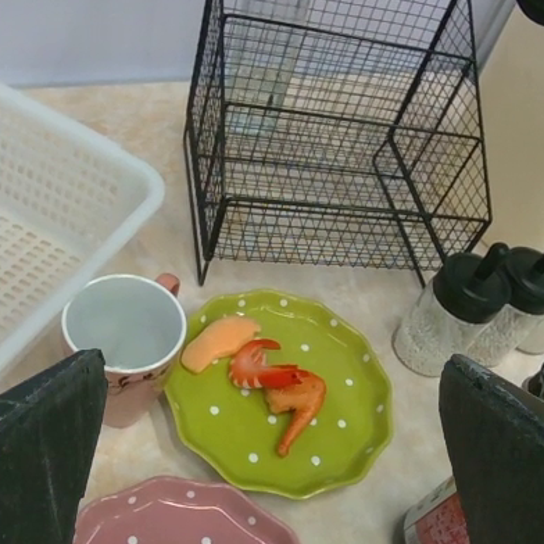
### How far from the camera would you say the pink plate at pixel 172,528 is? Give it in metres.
Somewhere near 0.41 metres.

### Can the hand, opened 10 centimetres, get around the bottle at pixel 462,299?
yes

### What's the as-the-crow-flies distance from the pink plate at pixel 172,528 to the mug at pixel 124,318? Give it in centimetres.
I'd say 15 centimetres.

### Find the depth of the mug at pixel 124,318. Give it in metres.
0.45 metres.

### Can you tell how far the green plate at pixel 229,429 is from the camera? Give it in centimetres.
The depth is 47 centimetres.

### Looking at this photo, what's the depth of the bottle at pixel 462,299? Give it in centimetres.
49 centimetres from the camera.

